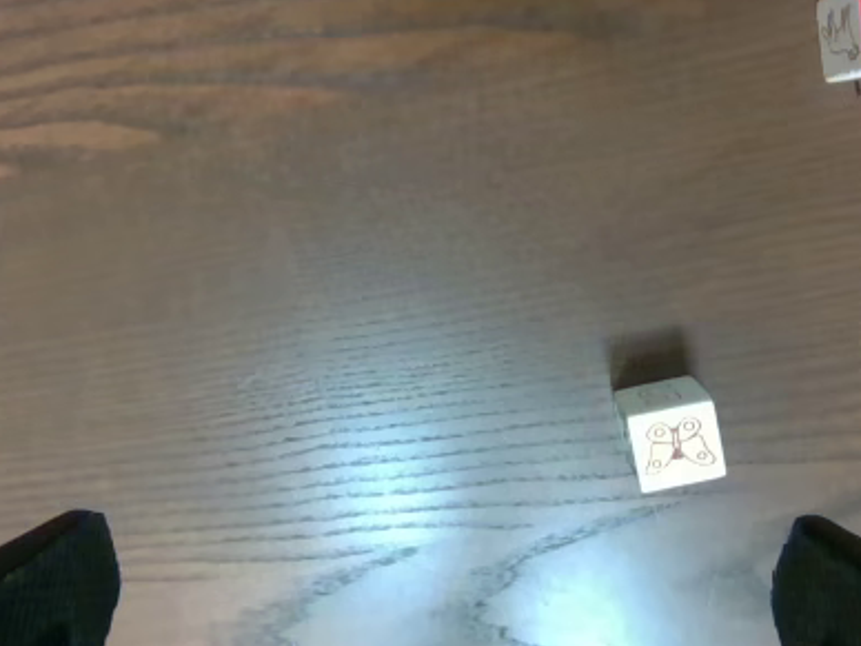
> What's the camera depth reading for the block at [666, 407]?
24.7 centimeters from the camera.
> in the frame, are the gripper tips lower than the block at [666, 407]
Yes.
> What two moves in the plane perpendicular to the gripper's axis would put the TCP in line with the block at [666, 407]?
It's 7.9 centimeters to the right and 7.1 centimeters down.
